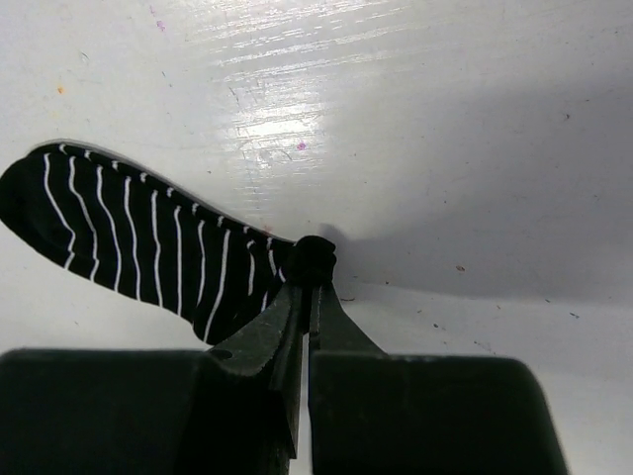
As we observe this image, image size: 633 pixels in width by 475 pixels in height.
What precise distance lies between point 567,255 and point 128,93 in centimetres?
15.3

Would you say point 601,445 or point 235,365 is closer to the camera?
point 235,365

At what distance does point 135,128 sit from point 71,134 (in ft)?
0.12

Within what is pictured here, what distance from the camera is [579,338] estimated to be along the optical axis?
133mm

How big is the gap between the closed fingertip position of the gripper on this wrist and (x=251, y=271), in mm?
28

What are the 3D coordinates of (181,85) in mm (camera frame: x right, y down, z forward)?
(-46, -49, 125)

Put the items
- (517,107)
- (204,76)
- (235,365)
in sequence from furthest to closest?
1. (204,76)
2. (517,107)
3. (235,365)

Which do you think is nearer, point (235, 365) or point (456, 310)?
point (235, 365)

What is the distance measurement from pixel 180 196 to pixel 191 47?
0.190ft

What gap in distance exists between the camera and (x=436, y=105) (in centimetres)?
10.3

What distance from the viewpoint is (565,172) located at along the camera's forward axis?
0.10m

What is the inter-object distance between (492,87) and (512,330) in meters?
0.09

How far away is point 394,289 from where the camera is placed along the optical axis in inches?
5.83

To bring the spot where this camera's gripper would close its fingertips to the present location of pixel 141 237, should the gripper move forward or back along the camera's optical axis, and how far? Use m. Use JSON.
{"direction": "forward", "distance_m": 0.023}

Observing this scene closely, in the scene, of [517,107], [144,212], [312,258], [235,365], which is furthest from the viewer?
[144,212]

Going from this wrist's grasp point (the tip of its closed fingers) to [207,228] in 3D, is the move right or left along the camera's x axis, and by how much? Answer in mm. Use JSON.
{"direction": "left", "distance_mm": 42}

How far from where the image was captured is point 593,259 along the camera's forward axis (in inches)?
4.48

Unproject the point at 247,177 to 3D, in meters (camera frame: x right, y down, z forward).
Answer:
(-0.027, -0.021, 0.139)

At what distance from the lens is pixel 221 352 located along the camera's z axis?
0.248 feet

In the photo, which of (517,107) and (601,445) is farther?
(601,445)

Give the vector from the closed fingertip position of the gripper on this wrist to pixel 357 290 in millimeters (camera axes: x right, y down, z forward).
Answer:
(18, 3, 5)

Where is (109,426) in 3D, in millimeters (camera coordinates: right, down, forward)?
(-17, 15, 30)

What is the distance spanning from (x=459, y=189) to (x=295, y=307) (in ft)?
0.19

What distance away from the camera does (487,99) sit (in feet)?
0.32

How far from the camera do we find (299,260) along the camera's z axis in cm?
14.1

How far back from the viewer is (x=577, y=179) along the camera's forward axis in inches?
4.01

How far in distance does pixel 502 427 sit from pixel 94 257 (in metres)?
0.21
